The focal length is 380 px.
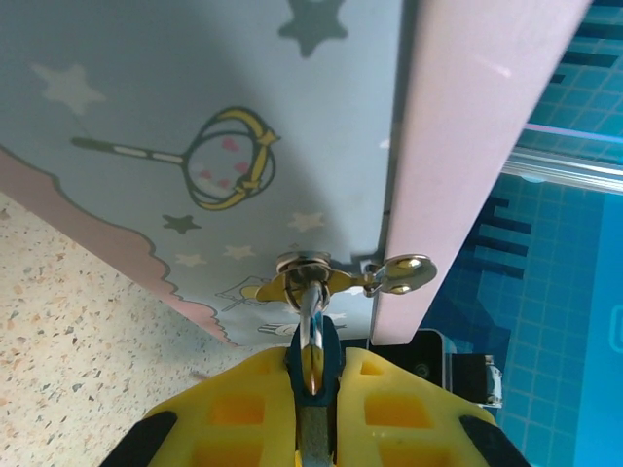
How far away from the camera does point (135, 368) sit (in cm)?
17.6

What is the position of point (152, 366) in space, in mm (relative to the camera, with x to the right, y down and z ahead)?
(-79, 67, 188)

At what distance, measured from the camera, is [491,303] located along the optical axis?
64.8cm

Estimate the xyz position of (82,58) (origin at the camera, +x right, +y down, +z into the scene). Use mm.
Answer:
(-25, -19, 42)

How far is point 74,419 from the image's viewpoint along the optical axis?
0.480 feet

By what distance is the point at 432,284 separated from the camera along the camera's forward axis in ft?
0.306

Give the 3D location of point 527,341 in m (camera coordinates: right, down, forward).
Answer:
(0.355, 0.180, 0.618)

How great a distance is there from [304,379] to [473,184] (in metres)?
0.047

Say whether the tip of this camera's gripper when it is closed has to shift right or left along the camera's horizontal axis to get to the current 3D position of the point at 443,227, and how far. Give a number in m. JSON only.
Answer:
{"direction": "right", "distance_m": 0.023}

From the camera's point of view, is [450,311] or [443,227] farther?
[450,311]

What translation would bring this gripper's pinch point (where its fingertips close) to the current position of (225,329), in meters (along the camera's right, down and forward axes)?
(-0.031, -0.001, 0.039)

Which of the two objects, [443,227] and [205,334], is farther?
[205,334]

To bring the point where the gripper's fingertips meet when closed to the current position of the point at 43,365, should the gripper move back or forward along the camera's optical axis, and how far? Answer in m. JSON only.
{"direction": "forward", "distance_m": 0.034}

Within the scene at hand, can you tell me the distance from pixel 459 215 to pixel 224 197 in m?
0.040

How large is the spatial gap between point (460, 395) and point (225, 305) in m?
0.134

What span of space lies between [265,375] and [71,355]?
0.100 meters

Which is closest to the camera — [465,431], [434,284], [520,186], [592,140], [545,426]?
[465,431]

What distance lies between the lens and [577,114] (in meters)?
0.582

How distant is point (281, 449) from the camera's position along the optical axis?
5.7 cm

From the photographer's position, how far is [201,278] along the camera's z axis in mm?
92

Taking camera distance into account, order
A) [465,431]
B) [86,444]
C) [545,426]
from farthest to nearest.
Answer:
1. [545,426]
2. [86,444]
3. [465,431]

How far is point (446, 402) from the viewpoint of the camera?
2.62 inches

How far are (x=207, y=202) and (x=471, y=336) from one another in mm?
665

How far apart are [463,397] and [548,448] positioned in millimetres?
537

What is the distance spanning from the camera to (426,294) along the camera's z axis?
0.101m

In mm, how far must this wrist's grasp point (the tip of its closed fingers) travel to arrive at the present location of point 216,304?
35
